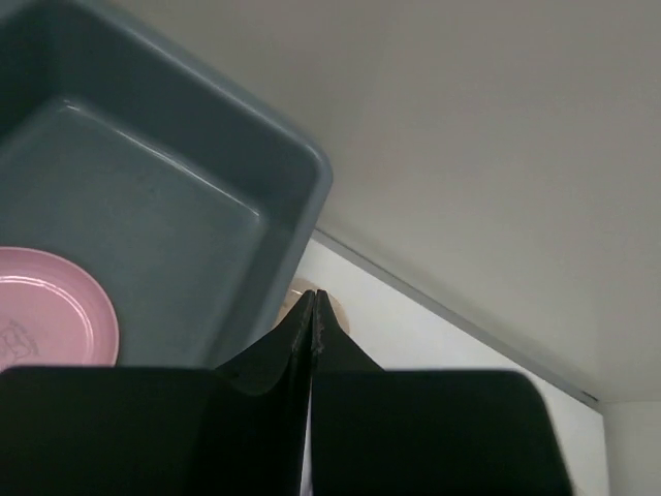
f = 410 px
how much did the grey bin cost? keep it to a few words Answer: can't tell from the photo
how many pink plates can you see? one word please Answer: one
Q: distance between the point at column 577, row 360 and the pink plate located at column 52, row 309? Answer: Straight line: 81.0 cm.
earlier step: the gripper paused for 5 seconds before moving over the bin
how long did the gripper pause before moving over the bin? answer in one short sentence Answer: it paused for 5 seconds.
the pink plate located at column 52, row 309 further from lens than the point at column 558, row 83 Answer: yep
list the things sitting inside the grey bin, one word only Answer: plate
